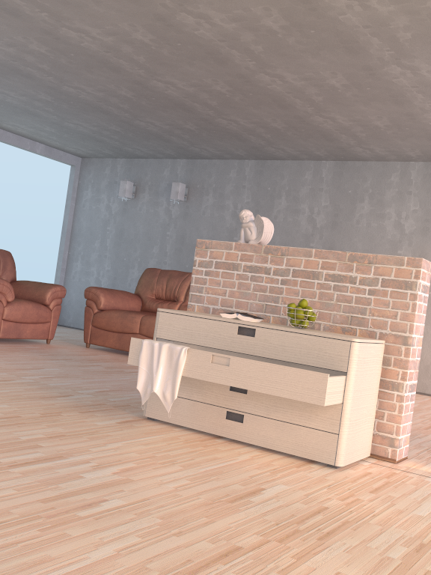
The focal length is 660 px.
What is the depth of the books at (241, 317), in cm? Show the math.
Endpoints: (219, 313), (263, 320)
Actual span: about 23.5 cm
Apparent span = sqrt((263 - 219)^2 + (320 - 313)^2) = 45 px
Depth = focal length * actual span / apparent span = 660 * 23.5 / 45 = 344.7 cm
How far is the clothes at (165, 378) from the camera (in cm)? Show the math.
Endpoints: (186, 346), (169, 416)
Actual span: about 36.5 cm
Apparent span = sqrt((186 - 169)^2 + (416 - 346)^2) = 72 px
Depth = focal length * actual span / apparent span = 660 * 36.5 / 72 = 334.6 cm
